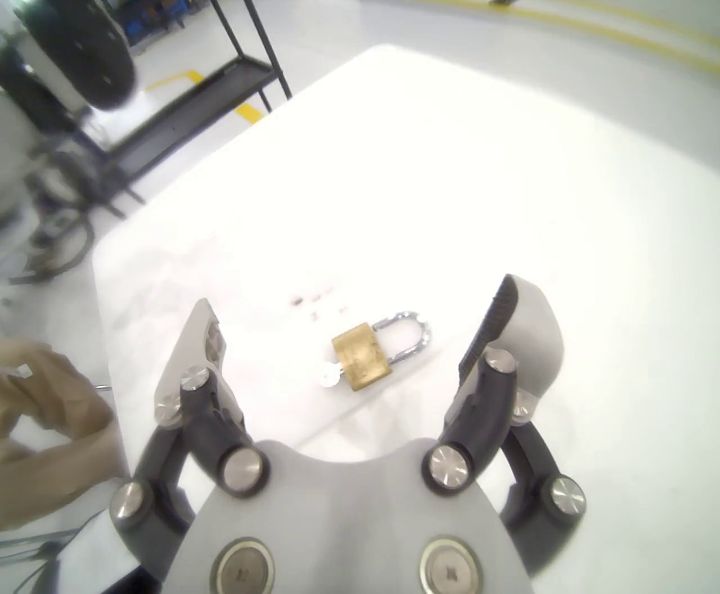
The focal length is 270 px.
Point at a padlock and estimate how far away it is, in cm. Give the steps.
Pixel: (363, 364)
Endpoints: (321, 376), (426, 322)
Size in the image = √((426 - 321)² + (376 - 322)²) = 118 px
Actual size ≈ 9.8 cm
Distance from the camera = focal length · actual size / size in the image = 270 · 9.8 / 118 = 22.4 cm
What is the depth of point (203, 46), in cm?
210.5
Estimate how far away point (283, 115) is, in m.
0.418
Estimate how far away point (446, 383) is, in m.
0.201
